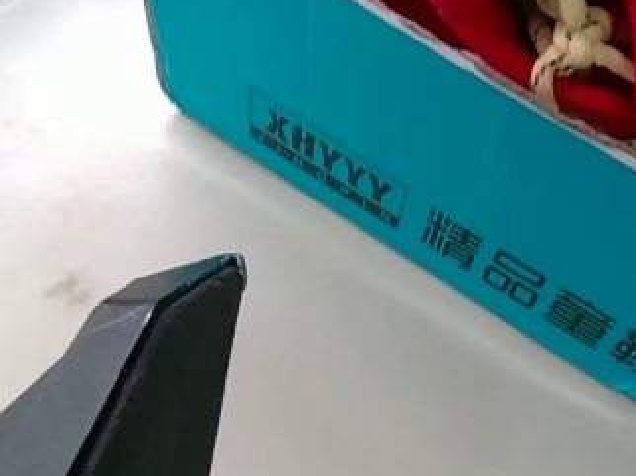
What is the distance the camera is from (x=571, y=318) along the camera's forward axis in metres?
0.19

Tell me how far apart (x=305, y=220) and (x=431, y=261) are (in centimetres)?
3.7

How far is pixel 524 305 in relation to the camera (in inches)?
7.73

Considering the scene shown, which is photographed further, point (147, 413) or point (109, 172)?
point (109, 172)

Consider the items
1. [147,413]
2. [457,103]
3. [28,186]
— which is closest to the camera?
[147,413]

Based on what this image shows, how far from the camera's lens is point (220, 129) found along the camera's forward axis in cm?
23.0

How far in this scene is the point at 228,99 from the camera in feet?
0.71

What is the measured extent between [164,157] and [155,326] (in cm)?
15.5

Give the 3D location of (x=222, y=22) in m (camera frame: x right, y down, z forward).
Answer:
(-0.023, -0.052, 0.195)

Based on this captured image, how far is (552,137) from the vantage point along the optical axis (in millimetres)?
155

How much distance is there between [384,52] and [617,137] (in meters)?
0.05

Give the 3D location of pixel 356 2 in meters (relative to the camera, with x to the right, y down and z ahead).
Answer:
(0.008, -0.049, 0.164)

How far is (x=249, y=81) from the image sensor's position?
205 millimetres

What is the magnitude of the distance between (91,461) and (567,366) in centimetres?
15.9

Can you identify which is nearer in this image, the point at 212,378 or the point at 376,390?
the point at 212,378

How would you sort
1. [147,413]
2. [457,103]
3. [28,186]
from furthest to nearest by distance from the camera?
[28,186] > [457,103] > [147,413]

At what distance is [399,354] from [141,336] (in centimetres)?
13.0

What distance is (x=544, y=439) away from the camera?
0.19 m

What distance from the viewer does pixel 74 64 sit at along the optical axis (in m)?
0.24

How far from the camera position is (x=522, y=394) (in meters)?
0.19

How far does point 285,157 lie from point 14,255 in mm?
73

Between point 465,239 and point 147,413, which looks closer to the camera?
point 147,413

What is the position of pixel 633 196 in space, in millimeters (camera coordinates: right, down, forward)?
(64, -9, 151)
